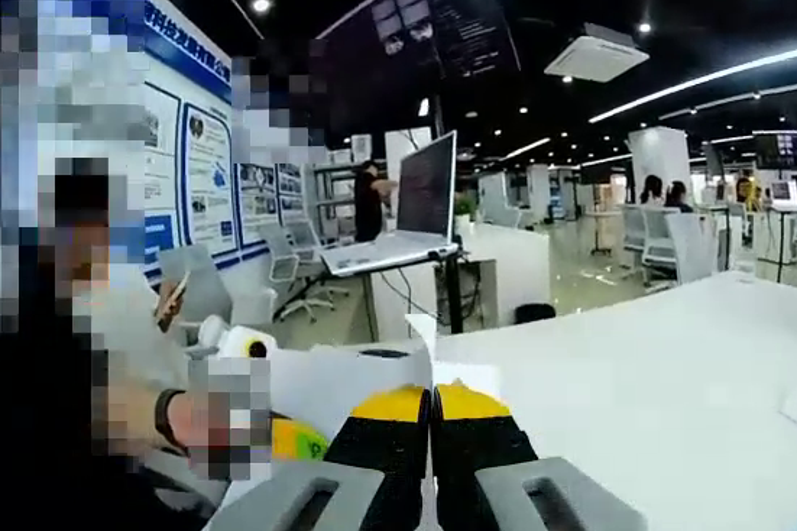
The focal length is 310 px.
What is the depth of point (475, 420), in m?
0.084
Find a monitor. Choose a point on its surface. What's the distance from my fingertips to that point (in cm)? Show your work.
Where the fingertips would meet: pixel (454, 372), depth ≈ 12.8 cm
Monitor: pixel (425, 171), depth ≈ 73.2 cm
Forward = object depth − fingertip depth = 73.2 − 12.8 = 60.4 cm
Right of the fingertips ≈ -1.9 cm
Down from the fingertips ≈ -24.5 cm
Distance = √(forward² + right² + down²) = √(60.4² + (-1.9)² + (-24.5)²) = 65.2 cm
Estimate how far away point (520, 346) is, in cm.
45.8
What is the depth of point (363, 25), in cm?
66.0
